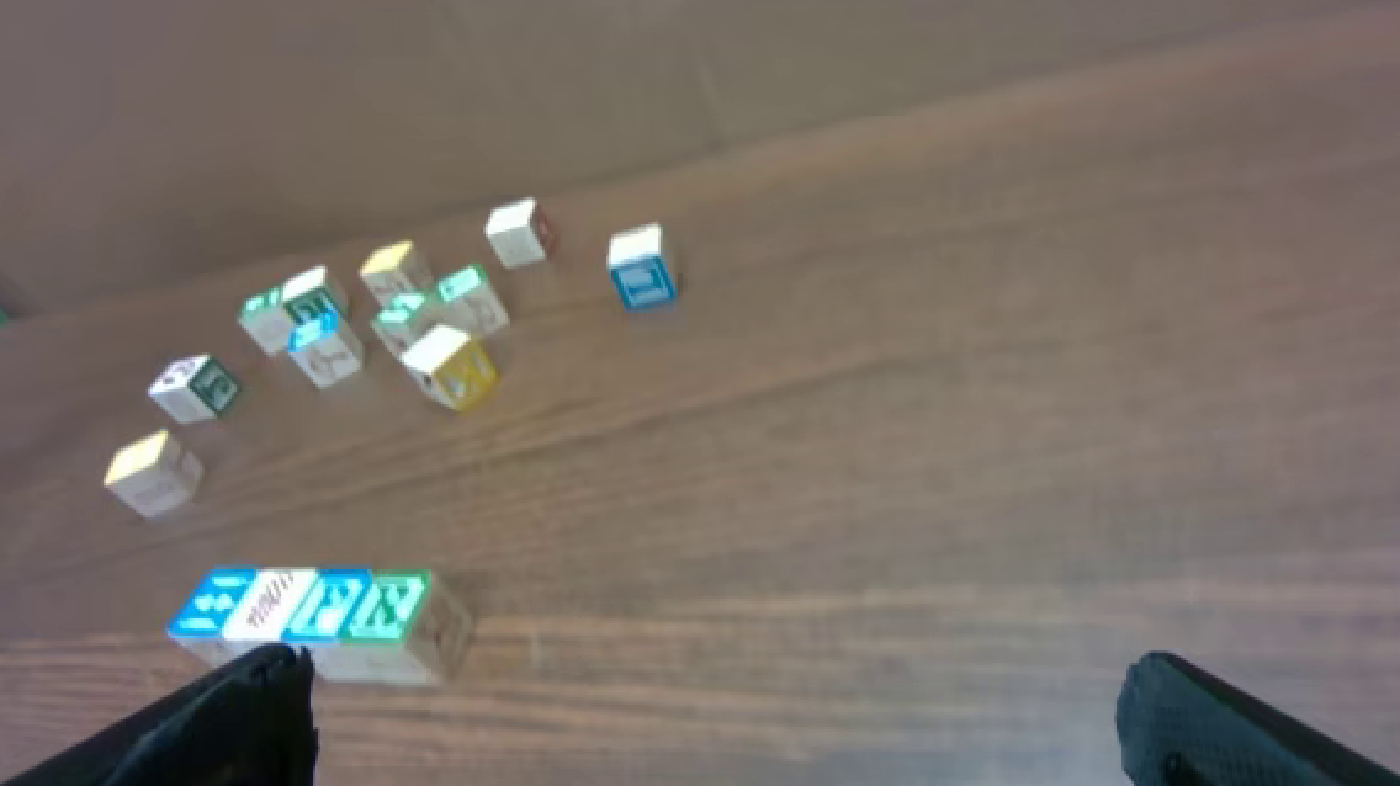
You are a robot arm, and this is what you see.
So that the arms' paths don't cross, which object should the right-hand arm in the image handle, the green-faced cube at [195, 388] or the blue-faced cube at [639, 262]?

the blue-faced cube

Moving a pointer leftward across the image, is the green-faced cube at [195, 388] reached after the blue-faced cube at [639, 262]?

yes

